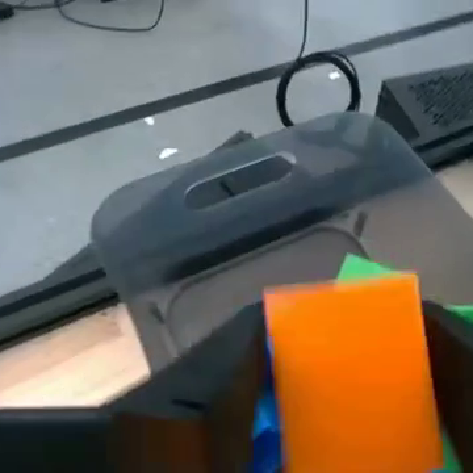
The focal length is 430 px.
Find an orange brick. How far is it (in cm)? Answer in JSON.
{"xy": [344, 355], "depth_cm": 8.3}
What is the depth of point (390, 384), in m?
0.083
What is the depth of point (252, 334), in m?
0.085
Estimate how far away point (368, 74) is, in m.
1.705
